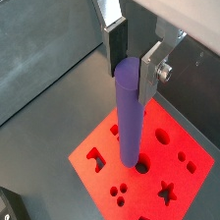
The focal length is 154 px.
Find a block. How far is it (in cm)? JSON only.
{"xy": [186, 189], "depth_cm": 30.6}
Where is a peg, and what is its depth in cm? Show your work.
Location: (128, 116)
Edge pixels: (117, 113), (143, 111)
Size in pixels = √((143 − 117)² + (113 − 111)²) = 26 px
True size ≈ 3.1 cm
Depth = focal length × true size ÷ size in pixels = 154 × 3.1 ÷ 26 = 18.4 cm
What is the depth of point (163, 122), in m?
0.37
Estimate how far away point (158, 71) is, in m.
0.12
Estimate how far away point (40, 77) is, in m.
0.47
